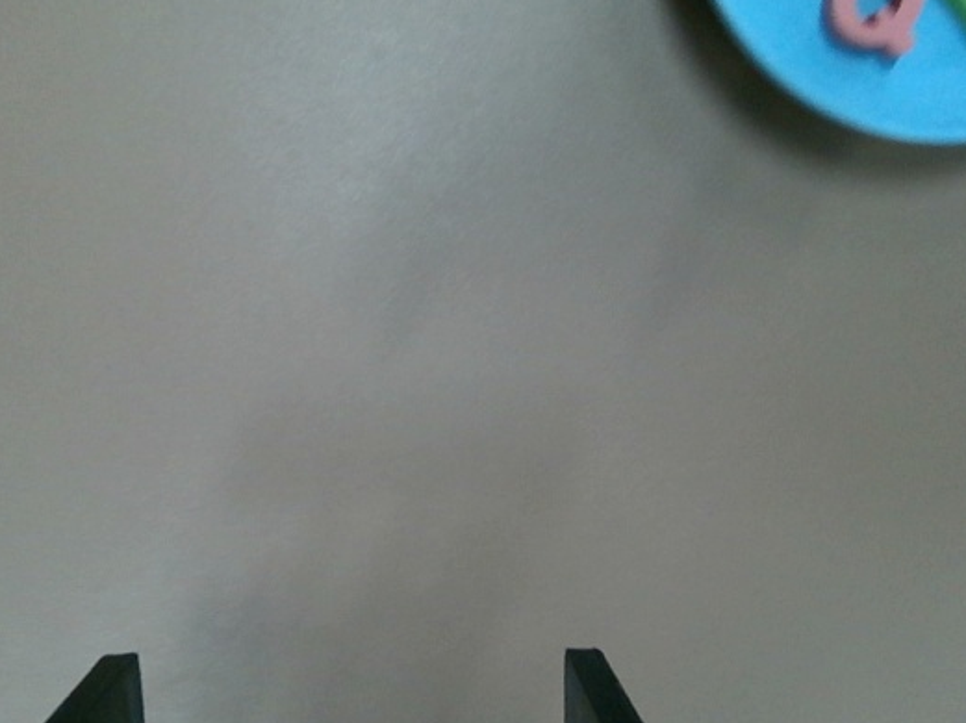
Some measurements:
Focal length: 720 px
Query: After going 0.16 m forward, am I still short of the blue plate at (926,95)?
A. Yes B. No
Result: B.
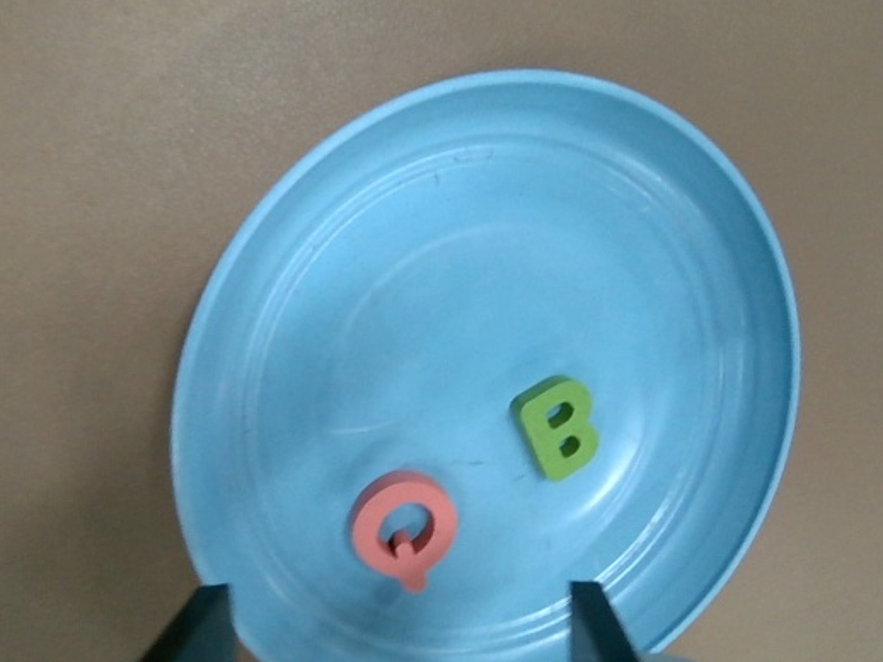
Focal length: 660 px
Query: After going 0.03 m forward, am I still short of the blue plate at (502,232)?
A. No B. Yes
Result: B.
